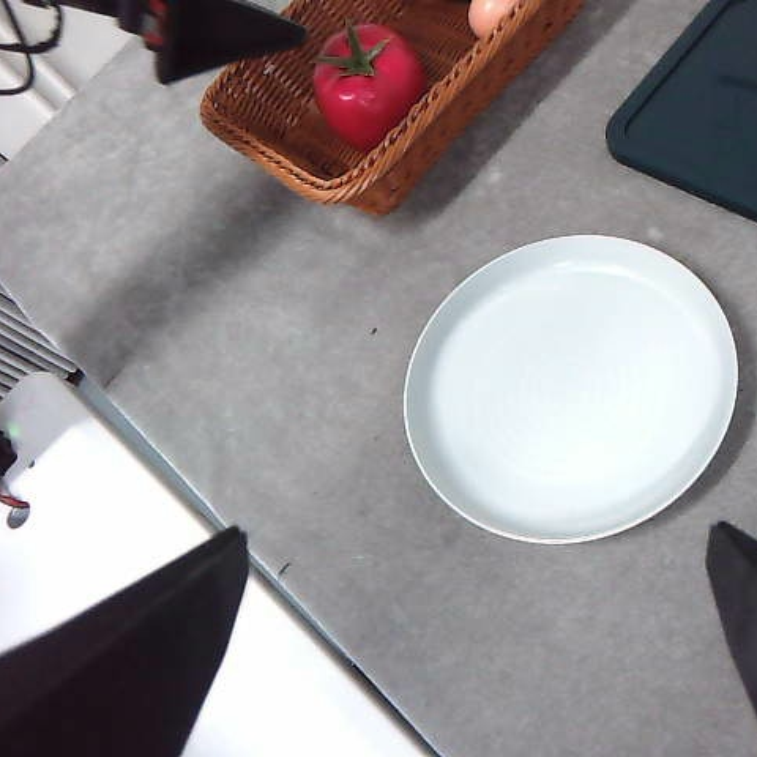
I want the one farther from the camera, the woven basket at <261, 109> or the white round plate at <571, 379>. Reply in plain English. The woven basket lies farther out.
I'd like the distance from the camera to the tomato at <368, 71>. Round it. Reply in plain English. The depth is 46 centimetres.
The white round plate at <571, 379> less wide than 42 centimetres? yes
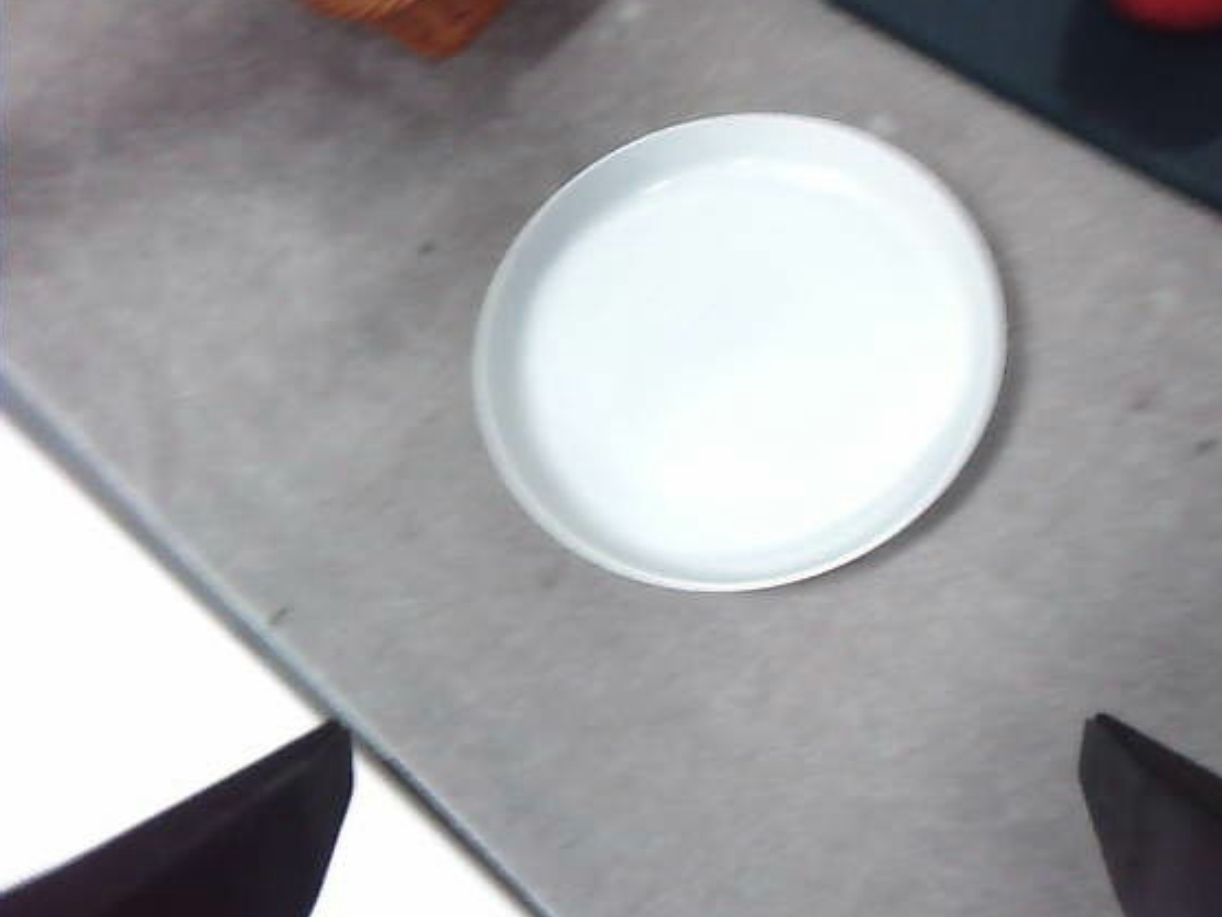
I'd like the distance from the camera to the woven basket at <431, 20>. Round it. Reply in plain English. The depth is 41 centimetres.
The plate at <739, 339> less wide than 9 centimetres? no
